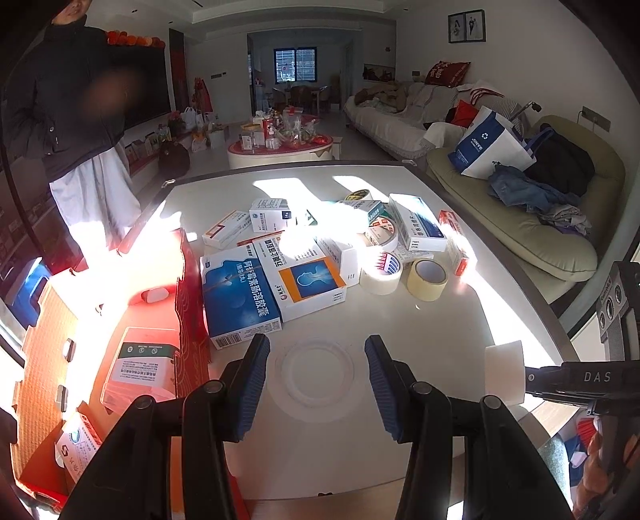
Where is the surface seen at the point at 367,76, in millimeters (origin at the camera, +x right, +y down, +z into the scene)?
(990, -3778, 3462)

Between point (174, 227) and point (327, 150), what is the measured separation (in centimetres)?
128.5

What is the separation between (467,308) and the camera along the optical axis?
26.0 cm

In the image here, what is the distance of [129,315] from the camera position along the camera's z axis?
24.7 cm

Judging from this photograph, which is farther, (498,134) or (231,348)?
(498,134)

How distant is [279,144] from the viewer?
132.6cm

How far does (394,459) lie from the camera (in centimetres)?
15.2

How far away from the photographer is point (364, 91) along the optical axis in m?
2.65

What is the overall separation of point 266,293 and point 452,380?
209mm

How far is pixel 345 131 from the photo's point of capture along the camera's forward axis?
9.940 ft

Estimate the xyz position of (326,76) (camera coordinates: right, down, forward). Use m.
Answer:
(0.239, -4.420, 4.144)

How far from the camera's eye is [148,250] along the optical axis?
0.743ft

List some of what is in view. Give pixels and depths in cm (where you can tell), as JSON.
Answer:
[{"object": "open red fruit carton", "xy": [100, 359]}, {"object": "person", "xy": [75, 120]}, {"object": "big blue box", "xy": [236, 296], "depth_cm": 24.4}, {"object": "sofa", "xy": [539, 216]}, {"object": "clear round dish", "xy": [316, 370]}, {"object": "white table", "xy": [460, 328], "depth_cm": 24.0}]

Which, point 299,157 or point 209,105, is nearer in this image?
point 299,157

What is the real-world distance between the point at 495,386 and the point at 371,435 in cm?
10.8

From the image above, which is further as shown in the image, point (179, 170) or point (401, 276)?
point (179, 170)

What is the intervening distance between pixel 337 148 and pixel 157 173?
187.9cm

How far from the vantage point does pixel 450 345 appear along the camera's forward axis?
0.23 metres
